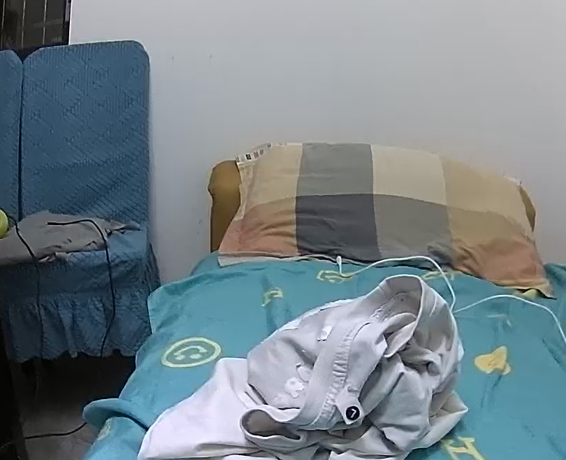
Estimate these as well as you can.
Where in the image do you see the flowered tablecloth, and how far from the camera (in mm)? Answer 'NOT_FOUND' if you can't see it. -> NOT_FOUND
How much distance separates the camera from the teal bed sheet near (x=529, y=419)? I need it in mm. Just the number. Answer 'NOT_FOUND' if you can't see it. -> 488
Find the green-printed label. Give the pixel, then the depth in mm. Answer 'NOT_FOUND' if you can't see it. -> NOT_FOUND
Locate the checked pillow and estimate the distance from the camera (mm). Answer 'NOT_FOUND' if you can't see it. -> (x=375, y=210), 1151 mm
